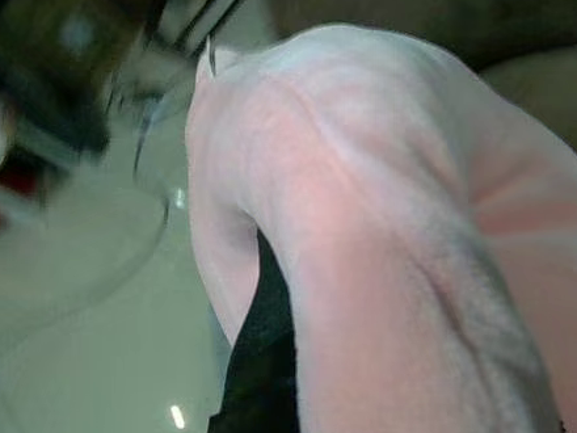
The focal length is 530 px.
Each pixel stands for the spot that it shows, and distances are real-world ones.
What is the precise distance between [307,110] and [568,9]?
0.542 metres

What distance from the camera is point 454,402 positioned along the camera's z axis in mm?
65

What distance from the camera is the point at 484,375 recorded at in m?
0.067

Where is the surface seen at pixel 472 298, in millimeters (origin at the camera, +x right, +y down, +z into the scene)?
(25, 11, 72)

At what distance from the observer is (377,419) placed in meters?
0.067

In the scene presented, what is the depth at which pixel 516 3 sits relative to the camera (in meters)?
0.507

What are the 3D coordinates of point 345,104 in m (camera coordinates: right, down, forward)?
(0.008, -0.015, 0.070)

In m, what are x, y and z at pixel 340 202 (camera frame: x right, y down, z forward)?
(0.006, -0.002, 0.063)

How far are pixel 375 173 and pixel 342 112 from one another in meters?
0.011

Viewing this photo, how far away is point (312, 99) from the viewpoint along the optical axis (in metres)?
0.073

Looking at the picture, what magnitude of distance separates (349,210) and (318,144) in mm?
10

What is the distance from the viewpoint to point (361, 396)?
0.069m

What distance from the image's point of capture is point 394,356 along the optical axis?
6.9 centimetres

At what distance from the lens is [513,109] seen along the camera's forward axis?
0.467 feet

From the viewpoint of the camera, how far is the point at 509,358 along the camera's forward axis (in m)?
0.069
